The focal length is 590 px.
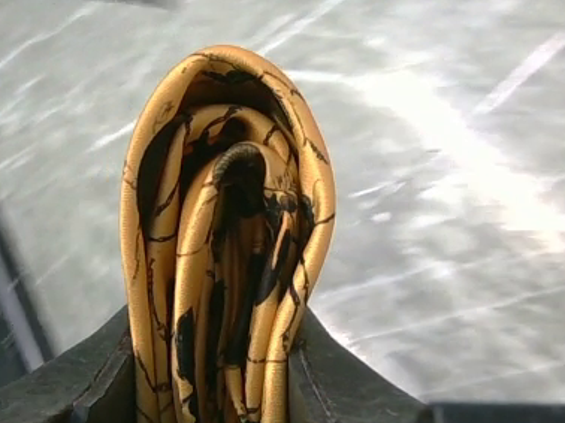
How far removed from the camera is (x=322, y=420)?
66mm

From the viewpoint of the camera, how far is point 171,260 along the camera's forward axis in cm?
10.1

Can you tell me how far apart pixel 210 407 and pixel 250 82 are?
57mm

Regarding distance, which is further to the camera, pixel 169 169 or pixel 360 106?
pixel 360 106

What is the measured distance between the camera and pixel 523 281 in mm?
304

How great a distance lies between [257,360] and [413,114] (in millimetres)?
278

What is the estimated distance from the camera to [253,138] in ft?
0.35

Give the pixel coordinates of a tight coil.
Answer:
[226, 305]

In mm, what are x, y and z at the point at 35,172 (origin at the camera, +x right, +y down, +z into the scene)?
(-214, -34, 495)

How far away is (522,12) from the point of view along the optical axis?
0.33 m

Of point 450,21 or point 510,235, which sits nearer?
point 510,235

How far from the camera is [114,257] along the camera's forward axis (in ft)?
1.42

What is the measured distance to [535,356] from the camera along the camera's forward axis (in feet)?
0.96

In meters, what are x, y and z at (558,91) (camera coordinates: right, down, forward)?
(0.143, -0.062, 0.316)

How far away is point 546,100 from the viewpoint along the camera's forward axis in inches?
12.52

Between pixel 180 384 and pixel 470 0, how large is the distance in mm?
320

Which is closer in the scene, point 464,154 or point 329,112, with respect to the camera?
point 464,154

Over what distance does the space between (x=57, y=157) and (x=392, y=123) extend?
0.939 ft
